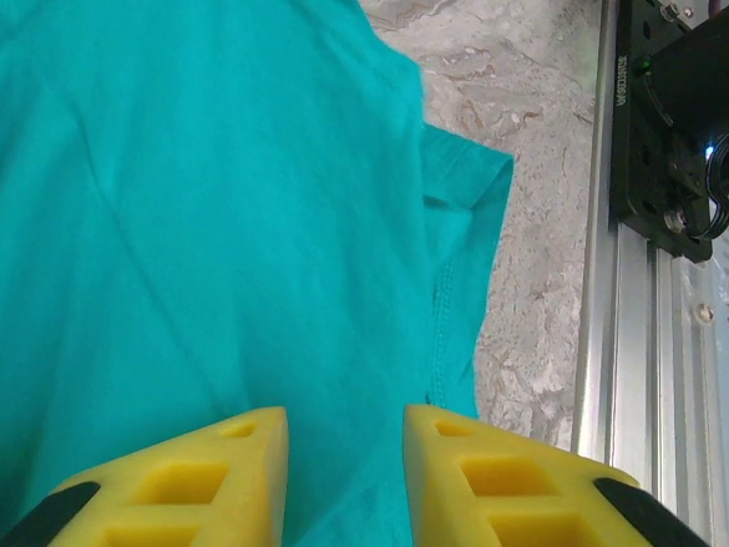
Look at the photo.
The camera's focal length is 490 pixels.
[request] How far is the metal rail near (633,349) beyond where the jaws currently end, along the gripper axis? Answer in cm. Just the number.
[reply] 12.0
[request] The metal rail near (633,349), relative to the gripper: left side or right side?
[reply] right
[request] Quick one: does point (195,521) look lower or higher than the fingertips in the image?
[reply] lower
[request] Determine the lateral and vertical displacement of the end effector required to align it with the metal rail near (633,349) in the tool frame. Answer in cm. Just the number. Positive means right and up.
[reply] (13.8, -7.0)
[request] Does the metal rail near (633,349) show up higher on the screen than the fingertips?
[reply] yes
